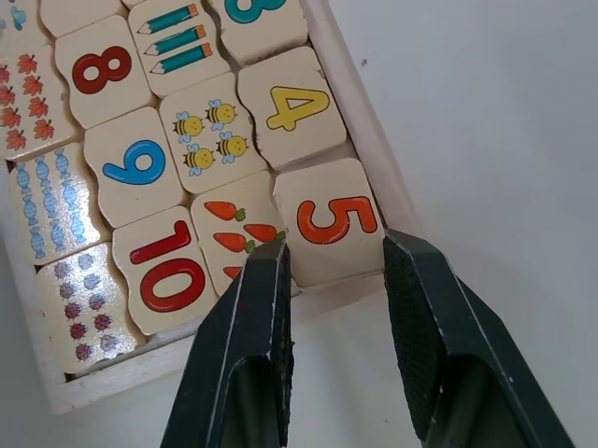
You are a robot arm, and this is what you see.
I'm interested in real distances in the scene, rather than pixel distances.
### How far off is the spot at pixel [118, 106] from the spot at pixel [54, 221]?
44 millimetres.

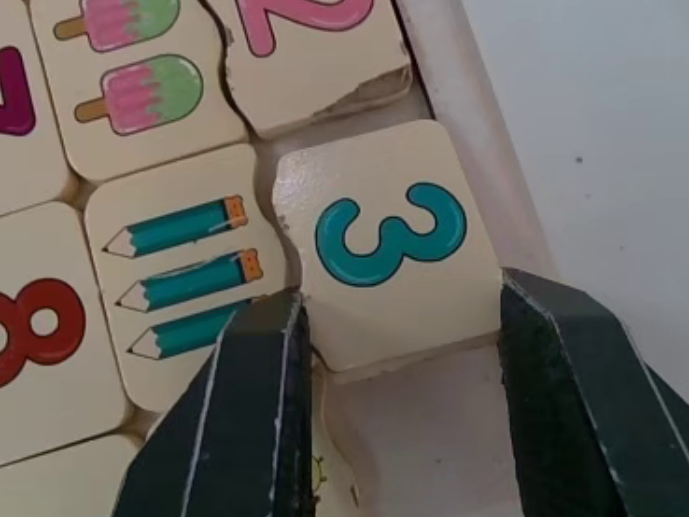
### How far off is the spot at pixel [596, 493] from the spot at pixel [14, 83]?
98 millimetres.

